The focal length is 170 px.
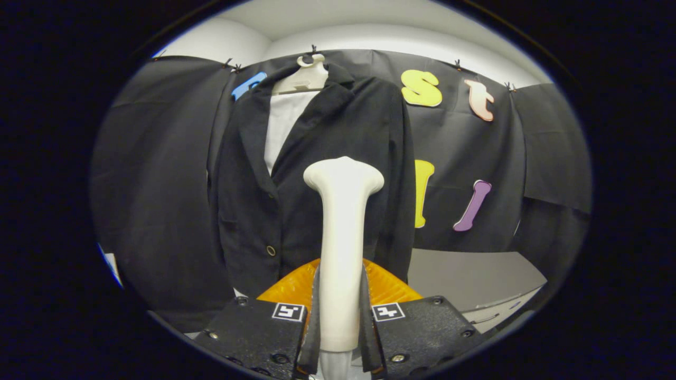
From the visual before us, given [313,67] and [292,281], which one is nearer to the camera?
[292,281]

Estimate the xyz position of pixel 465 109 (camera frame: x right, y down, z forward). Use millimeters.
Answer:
(560, -438, 528)

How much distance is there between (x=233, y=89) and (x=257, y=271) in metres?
1.186

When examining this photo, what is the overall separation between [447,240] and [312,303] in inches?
31.93

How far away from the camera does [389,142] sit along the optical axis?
27.2 centimetres

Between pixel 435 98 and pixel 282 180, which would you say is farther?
pixel 435 98

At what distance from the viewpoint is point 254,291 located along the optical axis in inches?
11.19

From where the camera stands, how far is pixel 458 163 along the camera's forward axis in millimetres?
593

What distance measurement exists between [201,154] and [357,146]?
2.976ft

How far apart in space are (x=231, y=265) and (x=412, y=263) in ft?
1.512

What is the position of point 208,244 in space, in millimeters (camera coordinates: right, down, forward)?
(-812, 358, 739)

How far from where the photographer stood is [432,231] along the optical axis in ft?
2.208

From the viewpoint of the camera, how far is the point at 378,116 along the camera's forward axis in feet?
0.877

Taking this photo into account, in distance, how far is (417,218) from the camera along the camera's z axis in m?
0.669

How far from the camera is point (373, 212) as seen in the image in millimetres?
267

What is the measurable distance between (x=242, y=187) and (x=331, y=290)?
0.967 feet

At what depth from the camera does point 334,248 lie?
117 millimetres

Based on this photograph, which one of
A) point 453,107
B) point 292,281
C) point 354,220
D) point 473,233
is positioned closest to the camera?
point 292,281

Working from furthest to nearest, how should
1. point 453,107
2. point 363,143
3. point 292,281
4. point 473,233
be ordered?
1. point 473,233
2. point 453,107
3. point 363,143
4. point 292,281

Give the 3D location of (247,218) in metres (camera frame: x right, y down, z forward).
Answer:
(-0.190, 0.058, 0.298)

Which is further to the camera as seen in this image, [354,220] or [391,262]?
[391,262]

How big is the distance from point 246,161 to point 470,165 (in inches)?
31.69

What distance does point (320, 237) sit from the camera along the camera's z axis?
0.266 metres
